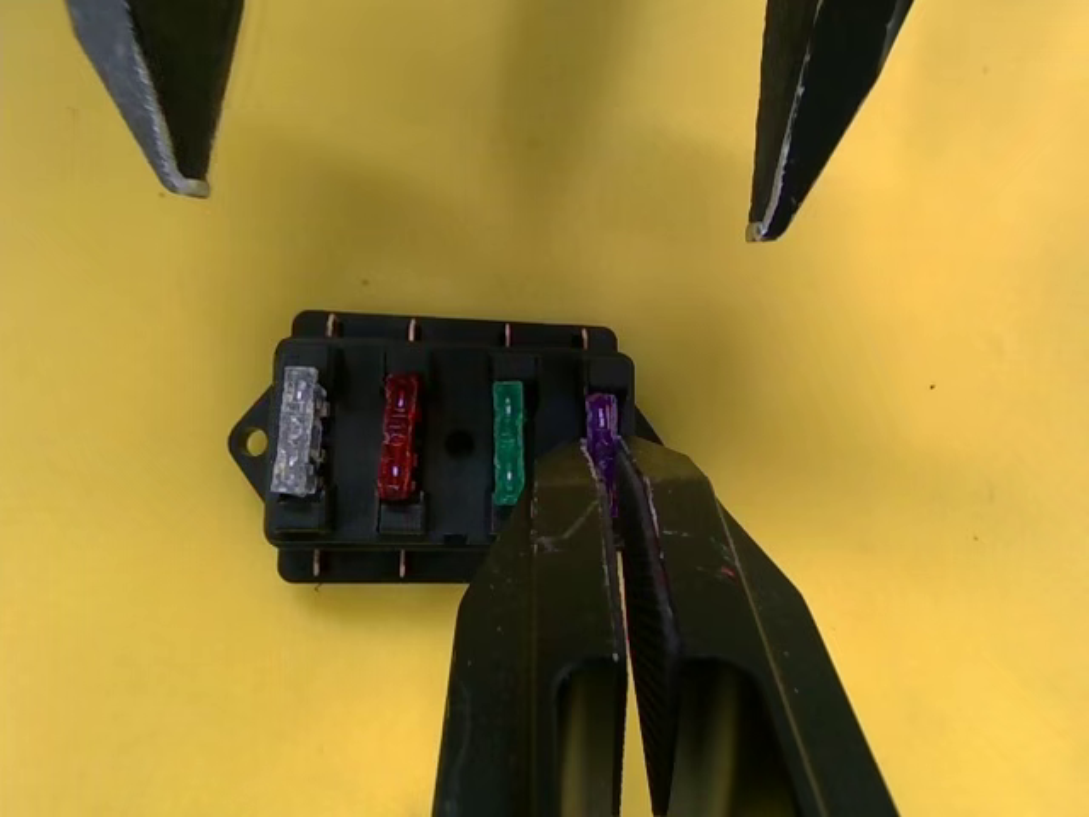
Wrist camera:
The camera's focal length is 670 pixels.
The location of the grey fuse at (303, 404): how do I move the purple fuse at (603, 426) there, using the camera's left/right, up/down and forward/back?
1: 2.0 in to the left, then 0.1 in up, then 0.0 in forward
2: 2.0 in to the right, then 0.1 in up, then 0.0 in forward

1

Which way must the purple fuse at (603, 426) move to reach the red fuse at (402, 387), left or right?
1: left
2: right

1

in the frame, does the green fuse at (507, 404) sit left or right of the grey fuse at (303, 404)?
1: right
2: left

1

